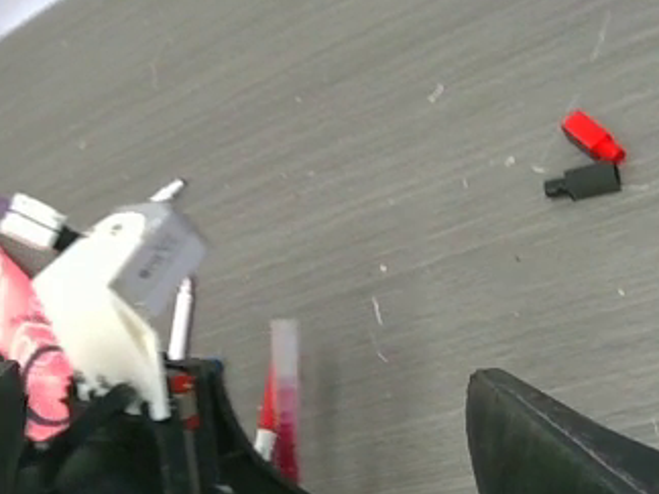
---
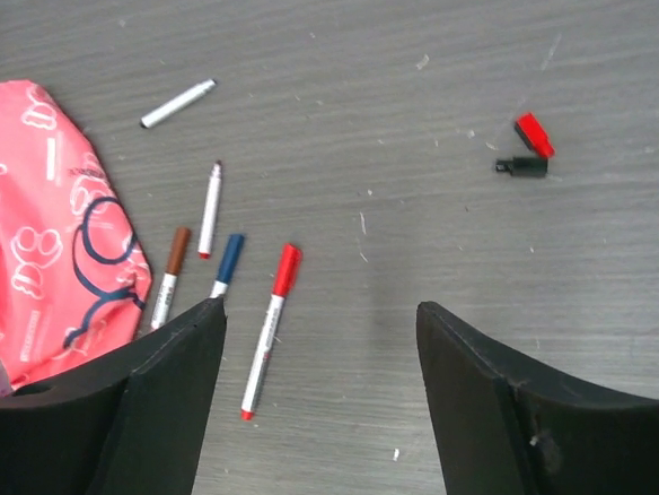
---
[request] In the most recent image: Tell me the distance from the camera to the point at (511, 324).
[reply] 30.4 cm
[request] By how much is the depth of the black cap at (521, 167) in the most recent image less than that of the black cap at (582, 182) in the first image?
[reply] 8.5 cm
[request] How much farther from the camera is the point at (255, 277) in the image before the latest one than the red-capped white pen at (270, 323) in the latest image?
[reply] 14.2 cm
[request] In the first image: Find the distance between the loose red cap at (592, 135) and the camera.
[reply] 40.0 cm
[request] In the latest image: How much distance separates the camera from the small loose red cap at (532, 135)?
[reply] 30.8 cm
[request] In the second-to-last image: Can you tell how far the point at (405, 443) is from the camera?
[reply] 39.0 cm
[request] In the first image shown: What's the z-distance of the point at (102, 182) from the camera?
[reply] 61.5 cm
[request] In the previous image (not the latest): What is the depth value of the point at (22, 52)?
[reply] 78.0 cm
